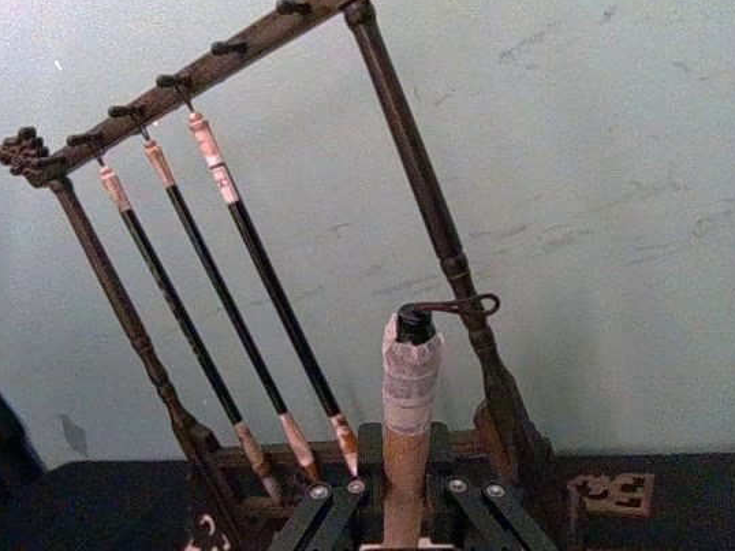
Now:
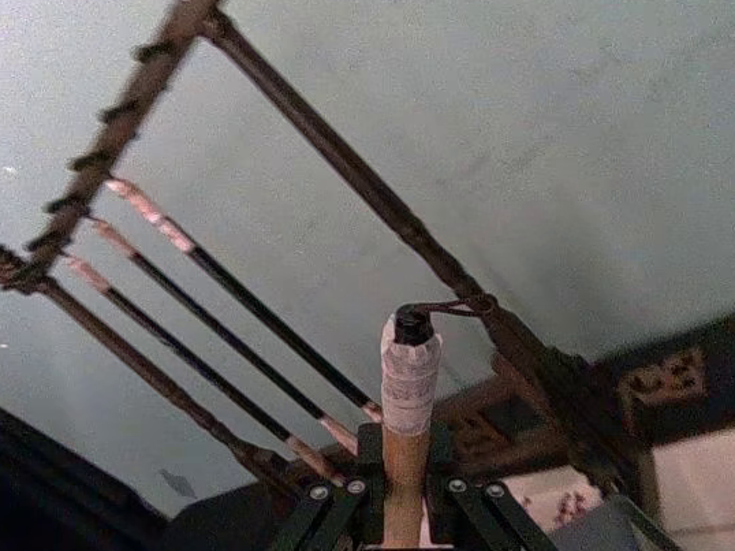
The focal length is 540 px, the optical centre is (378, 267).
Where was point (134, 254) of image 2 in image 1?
[171, 187]
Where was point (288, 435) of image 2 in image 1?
[240, 419]
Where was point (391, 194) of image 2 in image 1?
[449, 223]
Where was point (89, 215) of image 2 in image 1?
[144, 133]
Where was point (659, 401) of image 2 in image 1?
[600, 510]
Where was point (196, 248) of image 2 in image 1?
[237, 203]
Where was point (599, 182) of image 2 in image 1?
[616, 288]
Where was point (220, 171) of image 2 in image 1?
[267, 146]
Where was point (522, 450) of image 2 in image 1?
hidden
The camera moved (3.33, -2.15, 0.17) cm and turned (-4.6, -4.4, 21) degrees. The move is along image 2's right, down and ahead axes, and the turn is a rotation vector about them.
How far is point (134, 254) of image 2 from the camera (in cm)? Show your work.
Match in image 1: (171, 187)
Lens distortion: small
With the camera's turn undone = (171, 187) rotated by (4.6, 4.4, -21) degrees = (193, 217)
Shift in x = 193 − 134 = 59 px
Pixels from centre = 193 − 378 = -185 px
Depth = (focal length × move right − pixels from centre × move ahead) / shift = (540 × 3.33 − (-185) × 0.17) / 59 = (1798.2 − (-31.45)) / 59 = 1829.65 / 59 = 31.0 cm
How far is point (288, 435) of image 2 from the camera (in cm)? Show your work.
Match in image 1: (240, 419)
Lens distortion: small
With the camera's turn undone = (240, 419) rotated by (4.6, 4.4, -21) degrees = (338, 403)
Shift in x = 338 − 288 = 50 px
Pixels from centre = 338 − 378 = -40 px
Depth = (focal length × move right − pixels from centre × move ahead) / shift = (540 × 3.33 − (-40) × 0.17) / 50 = (1798.2 − (-6.8)) / 50 = 1805 / 50 = 36.1 cm
